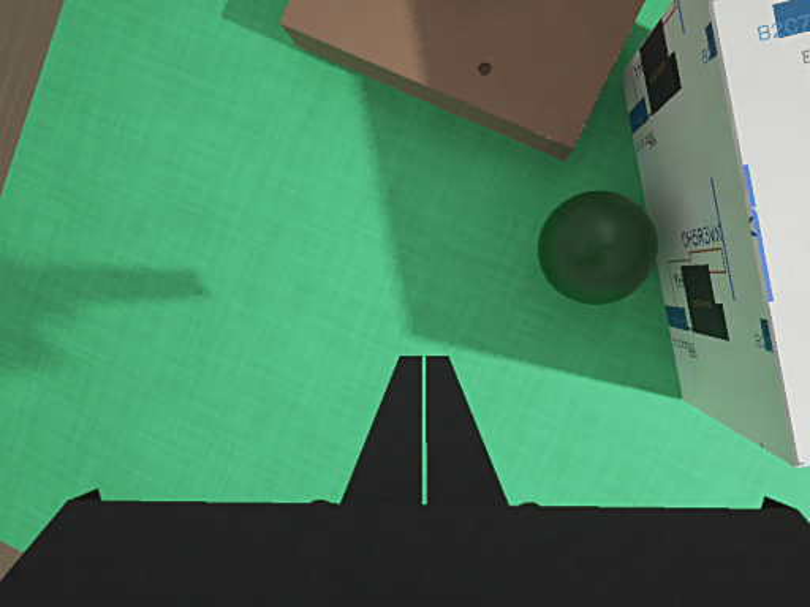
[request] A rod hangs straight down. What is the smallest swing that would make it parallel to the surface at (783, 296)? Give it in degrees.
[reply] 90
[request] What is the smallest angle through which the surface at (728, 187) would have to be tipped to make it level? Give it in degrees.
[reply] 90
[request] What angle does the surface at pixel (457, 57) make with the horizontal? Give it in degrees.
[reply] 0
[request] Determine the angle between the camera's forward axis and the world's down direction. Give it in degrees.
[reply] 8
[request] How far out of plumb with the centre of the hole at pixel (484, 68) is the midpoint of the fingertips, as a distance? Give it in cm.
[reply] 11
